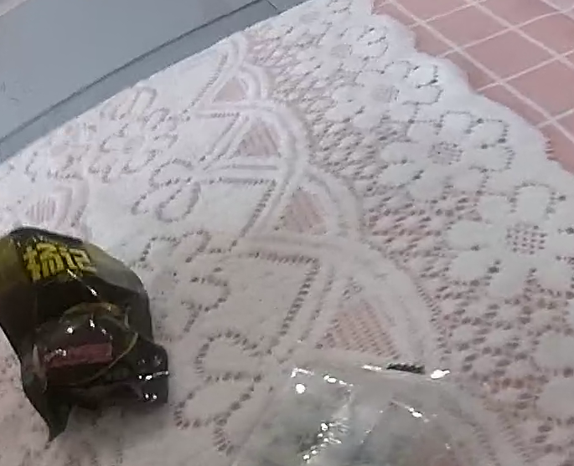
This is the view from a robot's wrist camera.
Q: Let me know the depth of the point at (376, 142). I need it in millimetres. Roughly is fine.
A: 304
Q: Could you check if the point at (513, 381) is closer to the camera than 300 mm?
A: Yes
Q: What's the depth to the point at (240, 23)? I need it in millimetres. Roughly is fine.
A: 1519
